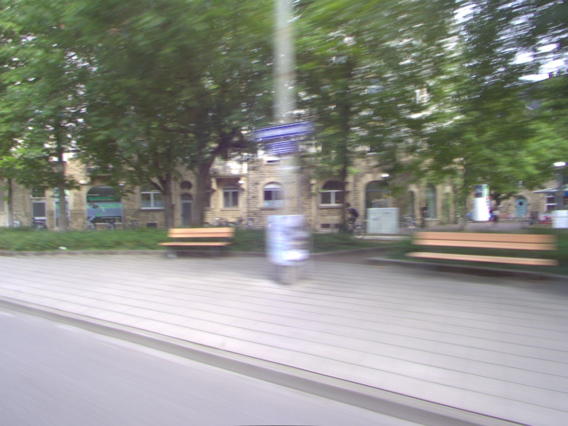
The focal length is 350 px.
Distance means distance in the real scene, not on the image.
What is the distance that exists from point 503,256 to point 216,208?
24571 millimetres

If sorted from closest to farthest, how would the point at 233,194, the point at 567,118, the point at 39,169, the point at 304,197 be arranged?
the point at 567,118, the point at 39,169, the point at 304,197, the point at 233,194

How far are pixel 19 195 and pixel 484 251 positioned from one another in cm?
3146

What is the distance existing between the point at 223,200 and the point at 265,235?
777 inches

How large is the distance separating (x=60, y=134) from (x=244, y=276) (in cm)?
1223

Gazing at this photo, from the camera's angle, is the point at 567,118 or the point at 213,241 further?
the point at 213,241

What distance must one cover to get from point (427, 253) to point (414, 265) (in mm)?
412

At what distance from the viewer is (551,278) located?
19.7 ft

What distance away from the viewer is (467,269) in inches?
271

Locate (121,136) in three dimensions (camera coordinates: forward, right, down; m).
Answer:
(10.31, -4.85, -2.18)

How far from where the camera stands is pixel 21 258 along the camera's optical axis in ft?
34.8

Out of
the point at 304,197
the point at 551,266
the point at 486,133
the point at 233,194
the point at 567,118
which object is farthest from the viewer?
the point at 233,194

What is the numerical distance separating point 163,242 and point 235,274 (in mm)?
4813

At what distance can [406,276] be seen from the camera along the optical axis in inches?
271

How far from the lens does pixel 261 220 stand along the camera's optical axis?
28.9 metres

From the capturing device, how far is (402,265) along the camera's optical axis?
7654 mm

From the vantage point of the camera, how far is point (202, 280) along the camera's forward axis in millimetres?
7009

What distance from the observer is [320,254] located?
9.47m

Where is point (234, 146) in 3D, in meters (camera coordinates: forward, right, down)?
(15.12, -2.16, -2.77)

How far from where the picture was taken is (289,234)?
6233 mm

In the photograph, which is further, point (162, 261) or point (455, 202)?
point (455, 202)

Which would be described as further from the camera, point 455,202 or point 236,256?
point 455,202

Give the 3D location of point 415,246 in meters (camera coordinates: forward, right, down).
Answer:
(8.26, 3.07, 0.76)
